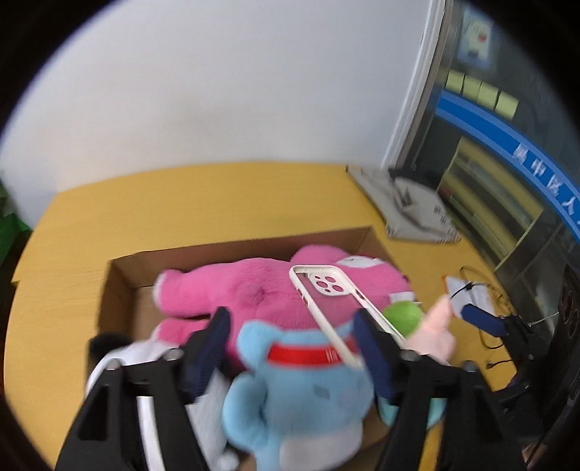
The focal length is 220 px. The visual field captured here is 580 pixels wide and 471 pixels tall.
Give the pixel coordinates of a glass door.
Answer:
(507, 144)

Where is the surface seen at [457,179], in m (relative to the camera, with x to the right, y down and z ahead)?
(0.603, -0.238, 0.623)

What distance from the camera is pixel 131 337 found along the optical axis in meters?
0.221

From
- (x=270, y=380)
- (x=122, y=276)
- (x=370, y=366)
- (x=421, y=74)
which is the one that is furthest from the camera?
(x=421, y=74)

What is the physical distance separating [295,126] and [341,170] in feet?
0.740

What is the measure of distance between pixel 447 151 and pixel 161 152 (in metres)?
0.933

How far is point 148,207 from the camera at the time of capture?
432 mm

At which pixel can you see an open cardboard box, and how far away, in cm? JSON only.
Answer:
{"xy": [238, 250], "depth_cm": 31.2}

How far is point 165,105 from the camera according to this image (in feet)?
1.243

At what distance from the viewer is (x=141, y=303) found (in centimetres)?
26.5

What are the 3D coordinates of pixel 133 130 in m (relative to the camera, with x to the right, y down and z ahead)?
(-0.385, -0.277, 0.378)

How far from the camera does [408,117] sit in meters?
0.635

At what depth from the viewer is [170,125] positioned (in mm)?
422

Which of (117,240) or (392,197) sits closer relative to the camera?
(117,240)

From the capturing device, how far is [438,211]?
59.3 centimetres

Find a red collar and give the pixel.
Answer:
(302, 355)

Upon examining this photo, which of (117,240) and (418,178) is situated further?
(418,178)

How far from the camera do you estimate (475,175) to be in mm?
552

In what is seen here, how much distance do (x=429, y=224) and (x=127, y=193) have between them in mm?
833

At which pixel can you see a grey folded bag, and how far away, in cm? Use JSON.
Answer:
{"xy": [413, 209], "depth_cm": 54.2}

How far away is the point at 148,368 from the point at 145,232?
0.412 m

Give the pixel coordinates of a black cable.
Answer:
[469,286]

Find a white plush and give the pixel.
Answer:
(144, 358)
